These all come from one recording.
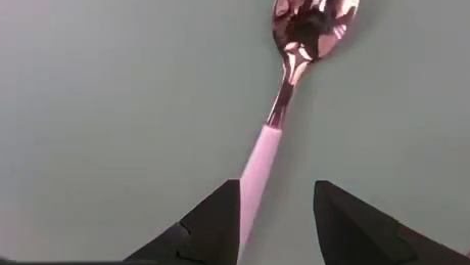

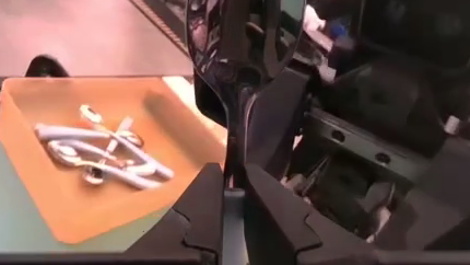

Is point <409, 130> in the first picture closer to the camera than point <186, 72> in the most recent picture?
Yep.
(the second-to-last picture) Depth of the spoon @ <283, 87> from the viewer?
Around 13.5 cm.
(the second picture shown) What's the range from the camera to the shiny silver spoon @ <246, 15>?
Around 10.1 cm.
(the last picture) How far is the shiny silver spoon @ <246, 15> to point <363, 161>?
Around 9.4 cm.
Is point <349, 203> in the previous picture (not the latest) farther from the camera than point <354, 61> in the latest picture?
Nope.
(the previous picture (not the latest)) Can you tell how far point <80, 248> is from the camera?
Around 19.1 cm.
